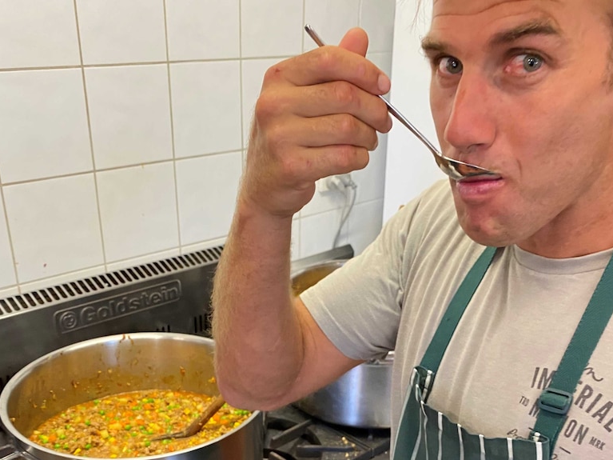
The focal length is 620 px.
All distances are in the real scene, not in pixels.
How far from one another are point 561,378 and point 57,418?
3.06 ft

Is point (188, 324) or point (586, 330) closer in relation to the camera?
point (586, 330)

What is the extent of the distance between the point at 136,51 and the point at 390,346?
29.1 inches

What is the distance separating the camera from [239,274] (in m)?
0.82

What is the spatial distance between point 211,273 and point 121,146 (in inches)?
13.1

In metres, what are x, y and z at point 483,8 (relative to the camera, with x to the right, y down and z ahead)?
(0.19, -0.23, 0.66)

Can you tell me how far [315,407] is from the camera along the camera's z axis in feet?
3.85

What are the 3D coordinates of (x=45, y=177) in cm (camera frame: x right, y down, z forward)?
(-49, -10, 116)

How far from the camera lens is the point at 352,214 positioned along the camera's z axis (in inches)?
67.1

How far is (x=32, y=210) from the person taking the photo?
116cm

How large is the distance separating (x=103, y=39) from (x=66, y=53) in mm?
74

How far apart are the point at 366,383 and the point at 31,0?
2.93 feet

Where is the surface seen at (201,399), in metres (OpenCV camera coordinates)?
(-0.21, 0.34, 1.27)

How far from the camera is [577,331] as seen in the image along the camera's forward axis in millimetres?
683

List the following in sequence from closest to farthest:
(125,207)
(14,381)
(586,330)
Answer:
(586,330), (14,381), (125,207)

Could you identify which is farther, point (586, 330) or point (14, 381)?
point (14, 381)

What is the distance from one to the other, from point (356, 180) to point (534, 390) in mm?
1033

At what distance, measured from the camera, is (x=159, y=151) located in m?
1.30

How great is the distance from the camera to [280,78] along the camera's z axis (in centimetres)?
65

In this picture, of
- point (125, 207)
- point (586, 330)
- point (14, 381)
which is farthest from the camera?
point (125, 207)

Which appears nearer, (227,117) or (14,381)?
(14,381)

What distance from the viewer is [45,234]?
119 centimetres

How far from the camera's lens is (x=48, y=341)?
1.19 metres
